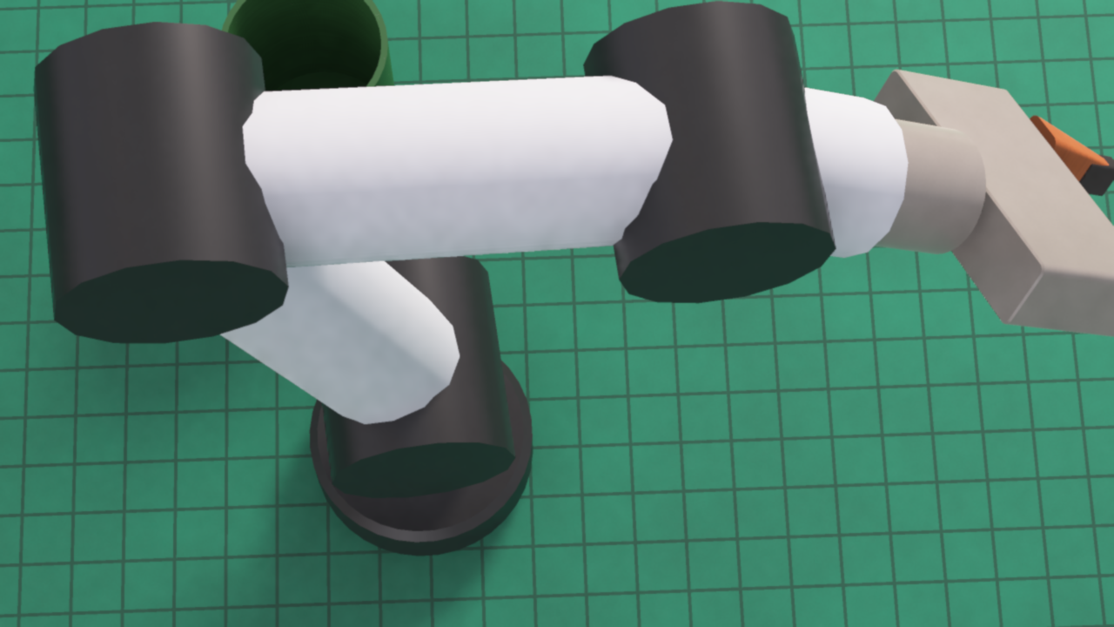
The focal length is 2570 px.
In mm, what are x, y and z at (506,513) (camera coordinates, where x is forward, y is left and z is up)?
(1202, 24, -94)

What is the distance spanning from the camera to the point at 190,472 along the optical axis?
1.222 m

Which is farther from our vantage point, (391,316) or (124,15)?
(124,15)

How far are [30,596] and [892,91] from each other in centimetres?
47.2

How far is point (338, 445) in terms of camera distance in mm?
1084

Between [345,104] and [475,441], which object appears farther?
[475,441]

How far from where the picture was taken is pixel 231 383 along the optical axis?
123.7 centimetres

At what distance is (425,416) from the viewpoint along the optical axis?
106.8cm

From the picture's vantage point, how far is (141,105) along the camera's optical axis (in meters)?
0.846

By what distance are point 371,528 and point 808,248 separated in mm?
335

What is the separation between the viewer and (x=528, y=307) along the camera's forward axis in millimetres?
1250

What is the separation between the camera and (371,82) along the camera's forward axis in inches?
46.00

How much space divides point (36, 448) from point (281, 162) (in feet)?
1.356

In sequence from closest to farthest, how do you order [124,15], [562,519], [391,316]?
[391,316] → [562,519] → [124,15]

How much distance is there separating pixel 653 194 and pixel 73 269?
0.204 meters

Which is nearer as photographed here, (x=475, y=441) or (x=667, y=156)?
(x=667, y=156)

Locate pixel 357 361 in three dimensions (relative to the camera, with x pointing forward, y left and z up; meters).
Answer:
(1.001, 0.078, -0.019)

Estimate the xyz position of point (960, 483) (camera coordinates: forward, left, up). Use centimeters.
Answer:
(122.1, -19.2, -8.1)

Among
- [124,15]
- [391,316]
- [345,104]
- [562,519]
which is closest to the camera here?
[345,104]

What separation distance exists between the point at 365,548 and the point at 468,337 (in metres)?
0.165

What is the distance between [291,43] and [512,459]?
0.266 meters

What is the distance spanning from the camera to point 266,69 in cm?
125.6

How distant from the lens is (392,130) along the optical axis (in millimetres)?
877
